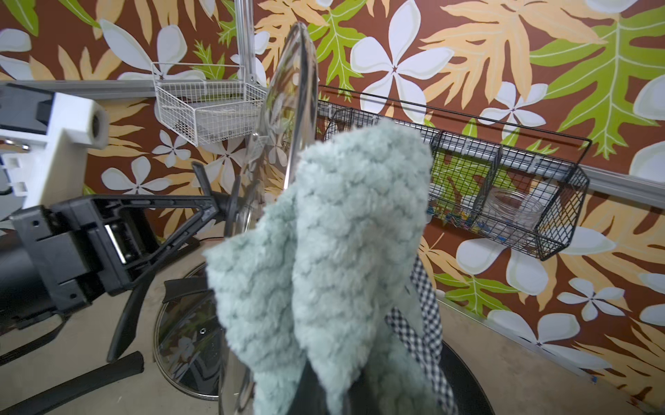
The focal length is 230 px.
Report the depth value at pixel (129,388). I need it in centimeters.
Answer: 41 centimeters
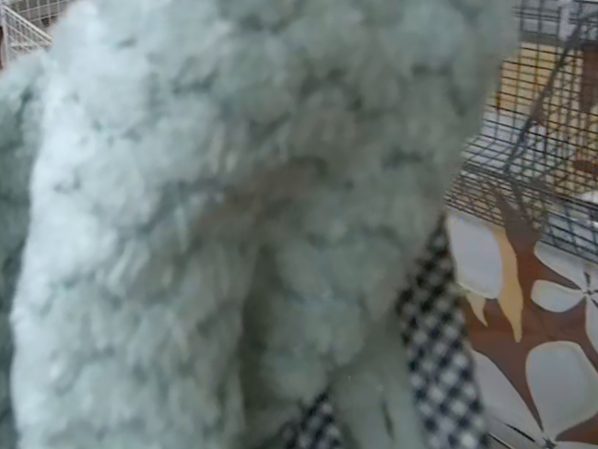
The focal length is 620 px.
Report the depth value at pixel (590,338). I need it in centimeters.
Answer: 65 centimeters
